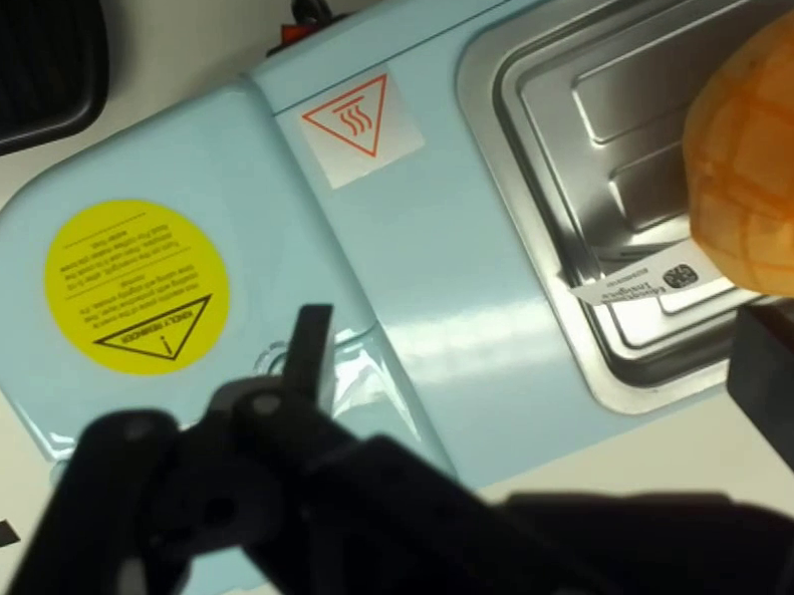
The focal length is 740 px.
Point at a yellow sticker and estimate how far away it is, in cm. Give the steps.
Location: (135, 270)
Edges: (45, 287), (228, 287)
Span in the image = 228 - 45 = 183 px
Physical span ≈ 6.4 cm
Distance = focal length · physical span / span in the image = 740 · 6.4 / 183 = 25.9 cm
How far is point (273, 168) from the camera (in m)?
0.244
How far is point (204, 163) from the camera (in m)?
0.243
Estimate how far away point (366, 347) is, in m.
0.261
